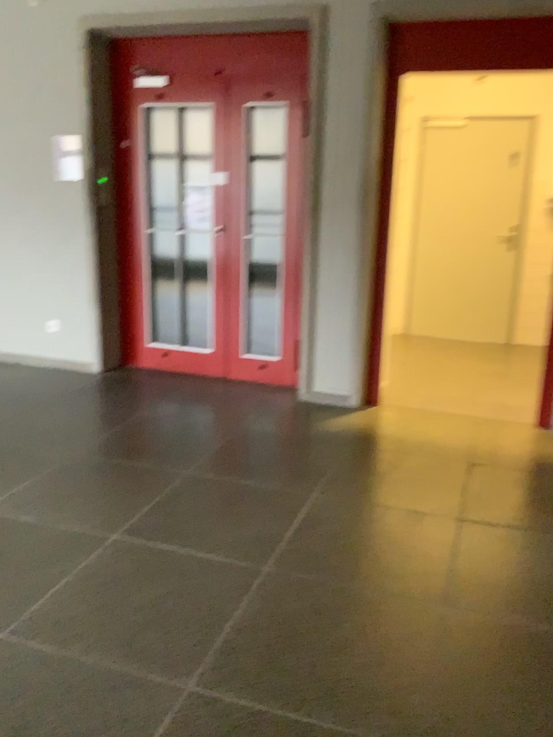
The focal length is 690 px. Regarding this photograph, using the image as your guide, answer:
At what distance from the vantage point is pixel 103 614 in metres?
2.42

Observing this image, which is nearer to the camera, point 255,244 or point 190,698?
point 190,698

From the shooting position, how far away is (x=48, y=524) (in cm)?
301

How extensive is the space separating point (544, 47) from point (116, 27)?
8.94 ft

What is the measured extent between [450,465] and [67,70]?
12.0 ft

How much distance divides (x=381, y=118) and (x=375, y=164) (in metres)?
0.27

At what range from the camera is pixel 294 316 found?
483 centimetres

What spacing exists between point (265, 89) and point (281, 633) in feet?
11.5

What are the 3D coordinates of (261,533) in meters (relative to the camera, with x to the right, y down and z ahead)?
(-0.06, 0.70, 2.99)

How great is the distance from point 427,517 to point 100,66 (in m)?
3.70

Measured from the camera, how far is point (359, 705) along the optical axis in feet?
6.70

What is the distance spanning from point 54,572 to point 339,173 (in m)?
2.83

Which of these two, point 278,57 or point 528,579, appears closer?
point 528,579

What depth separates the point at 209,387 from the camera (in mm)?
4943

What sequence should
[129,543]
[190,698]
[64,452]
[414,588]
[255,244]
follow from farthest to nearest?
[255,244] > [64,452] > [129,543] > [414,588] > [190,698]

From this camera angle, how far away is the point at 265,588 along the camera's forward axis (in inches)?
102

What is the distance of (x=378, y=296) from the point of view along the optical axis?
451 cm

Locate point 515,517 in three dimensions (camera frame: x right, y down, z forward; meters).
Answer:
(1.09, 0.68, 3.20)

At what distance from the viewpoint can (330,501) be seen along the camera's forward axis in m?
3.30

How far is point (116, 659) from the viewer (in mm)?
2202

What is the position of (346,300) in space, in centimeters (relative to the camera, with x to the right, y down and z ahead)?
(45, -44, 444)

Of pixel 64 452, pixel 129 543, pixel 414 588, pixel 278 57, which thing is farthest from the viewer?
pixel 278 57

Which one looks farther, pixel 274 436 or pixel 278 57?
pixel 278 57
